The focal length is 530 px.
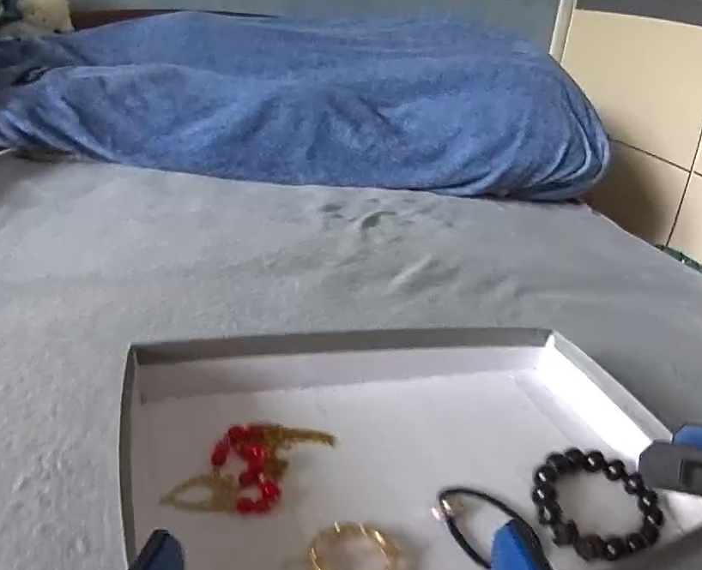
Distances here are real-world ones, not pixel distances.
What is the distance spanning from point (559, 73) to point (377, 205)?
0.663 meters

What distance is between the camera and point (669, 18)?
140.9cm

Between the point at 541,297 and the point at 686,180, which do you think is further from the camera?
the point at 686,180

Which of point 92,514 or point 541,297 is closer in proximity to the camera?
point 92,514

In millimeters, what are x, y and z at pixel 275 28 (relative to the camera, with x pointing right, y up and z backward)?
(-164, 602, -1115)

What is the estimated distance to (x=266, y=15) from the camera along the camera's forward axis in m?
1.576

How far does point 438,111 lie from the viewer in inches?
40.84

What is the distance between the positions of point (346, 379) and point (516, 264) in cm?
39.6

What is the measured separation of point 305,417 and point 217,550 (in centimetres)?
10.5

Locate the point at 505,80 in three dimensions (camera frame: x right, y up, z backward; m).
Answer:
(0.326, 0.456, -1.055)

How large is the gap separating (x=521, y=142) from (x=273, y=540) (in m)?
0.966

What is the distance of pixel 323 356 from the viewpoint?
1.023ft

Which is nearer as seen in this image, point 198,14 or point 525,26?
point 198,14

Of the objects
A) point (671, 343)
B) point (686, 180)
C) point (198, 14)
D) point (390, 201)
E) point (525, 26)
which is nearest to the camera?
point (671, 343)

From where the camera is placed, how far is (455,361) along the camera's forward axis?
350 mm

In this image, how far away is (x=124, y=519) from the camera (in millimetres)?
159

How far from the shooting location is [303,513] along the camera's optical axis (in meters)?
0.222

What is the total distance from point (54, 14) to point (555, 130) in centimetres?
137.8

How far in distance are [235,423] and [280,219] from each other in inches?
15.63

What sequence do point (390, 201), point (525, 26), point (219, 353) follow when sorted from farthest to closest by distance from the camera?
1. point (525, 26)
2. point (390, 201)
3. point (219, 353)

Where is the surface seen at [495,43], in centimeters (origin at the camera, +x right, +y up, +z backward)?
(35.1, 61.7, -118.9)

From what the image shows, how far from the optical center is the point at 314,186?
3.053 feet

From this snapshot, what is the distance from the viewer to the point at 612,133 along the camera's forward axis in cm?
171.2
